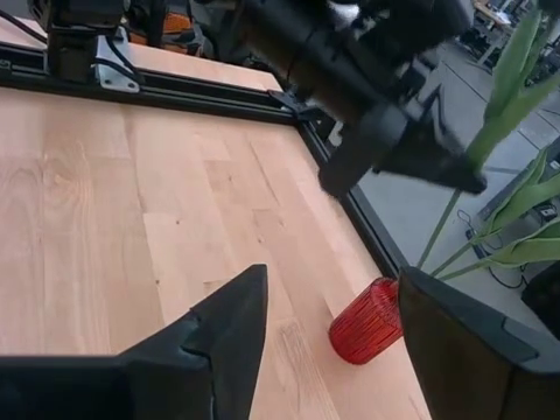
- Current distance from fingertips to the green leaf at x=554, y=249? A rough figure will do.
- roughly 23 cm
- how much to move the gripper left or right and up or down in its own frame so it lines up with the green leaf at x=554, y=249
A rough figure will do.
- 17 cm right / 6 cm down
